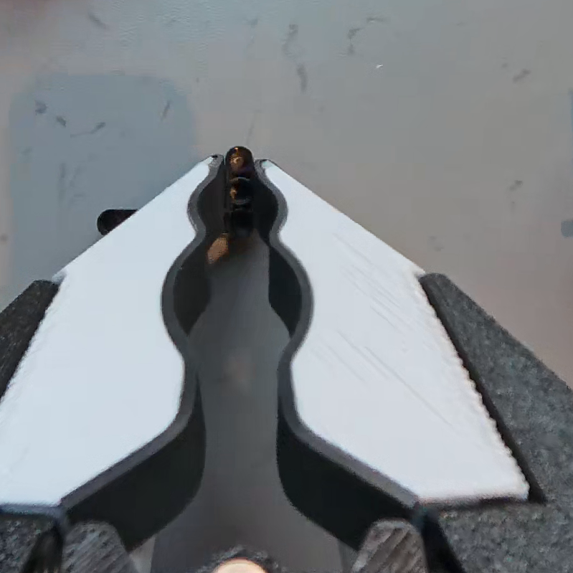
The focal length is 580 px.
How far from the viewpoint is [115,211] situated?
0.146 metres

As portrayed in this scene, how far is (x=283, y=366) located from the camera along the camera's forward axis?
83 millimetres

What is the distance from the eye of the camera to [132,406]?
0.074m

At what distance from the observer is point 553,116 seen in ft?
0.542

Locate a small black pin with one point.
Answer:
(236, 183)

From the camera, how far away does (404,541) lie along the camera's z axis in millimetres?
63

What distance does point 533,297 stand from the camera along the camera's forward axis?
16.7cm

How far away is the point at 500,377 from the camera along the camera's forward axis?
8.2 cm
